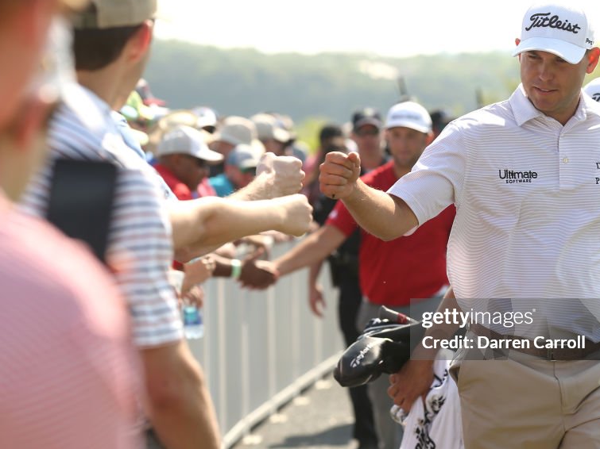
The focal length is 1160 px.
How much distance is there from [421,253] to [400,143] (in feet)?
2.68

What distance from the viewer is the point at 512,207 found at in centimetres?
432

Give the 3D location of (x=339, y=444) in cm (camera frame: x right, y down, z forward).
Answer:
(32, 175, 918)

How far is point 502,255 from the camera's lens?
4.32 m

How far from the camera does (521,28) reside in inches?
183

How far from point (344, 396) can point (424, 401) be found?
615 centimetres

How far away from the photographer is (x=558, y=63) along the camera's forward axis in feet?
14.8

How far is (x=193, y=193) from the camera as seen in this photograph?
7689 millimetres

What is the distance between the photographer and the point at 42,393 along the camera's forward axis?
55.5 inches

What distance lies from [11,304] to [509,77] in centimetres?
7891

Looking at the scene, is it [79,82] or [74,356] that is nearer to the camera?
[74,356]

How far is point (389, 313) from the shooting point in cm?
501

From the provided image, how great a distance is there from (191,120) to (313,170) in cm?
237

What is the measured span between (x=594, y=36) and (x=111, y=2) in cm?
281

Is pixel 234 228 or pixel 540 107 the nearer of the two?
pixel 234 228

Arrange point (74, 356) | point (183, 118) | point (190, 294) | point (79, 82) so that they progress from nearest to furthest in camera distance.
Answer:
point (74, 356) → point (79, 82) → point (190, 294) → point (183, 118)

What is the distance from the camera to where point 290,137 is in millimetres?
13952

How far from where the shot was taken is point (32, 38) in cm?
144

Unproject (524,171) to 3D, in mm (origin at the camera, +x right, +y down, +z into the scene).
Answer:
(846, -199, 4345)

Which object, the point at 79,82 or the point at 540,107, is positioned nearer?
the point at 79,82

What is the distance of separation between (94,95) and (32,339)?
1.11 metres

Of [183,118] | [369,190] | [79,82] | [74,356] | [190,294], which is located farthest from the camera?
[183,118]

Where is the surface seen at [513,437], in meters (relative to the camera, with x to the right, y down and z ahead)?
(0.81, 0.81, 4.38)
